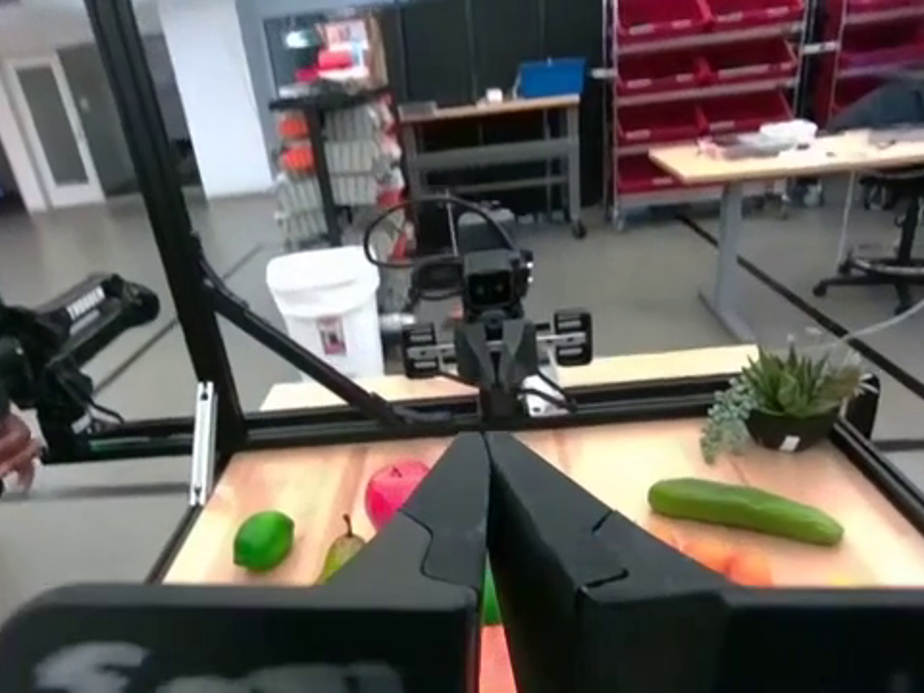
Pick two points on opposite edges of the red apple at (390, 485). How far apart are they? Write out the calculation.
Real size ≈ 7.0 cm
Opposite edges: (366, 513), (413, 460)
Size in pixels = √((413 − 366)² + (513 − 460)²) = 71 px
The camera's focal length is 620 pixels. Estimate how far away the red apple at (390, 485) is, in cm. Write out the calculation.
Depth = focal length × real size / size in pixels = 620 × 7.0 / 71 = 61.1 cm
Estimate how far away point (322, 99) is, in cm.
243.9
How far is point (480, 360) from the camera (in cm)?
57.0
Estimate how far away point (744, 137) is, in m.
2.61
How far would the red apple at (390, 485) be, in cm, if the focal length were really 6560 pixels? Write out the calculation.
Depth = focal length × real size / size in pixels = 6560 × 7.0 / 71 = 646.8 cm
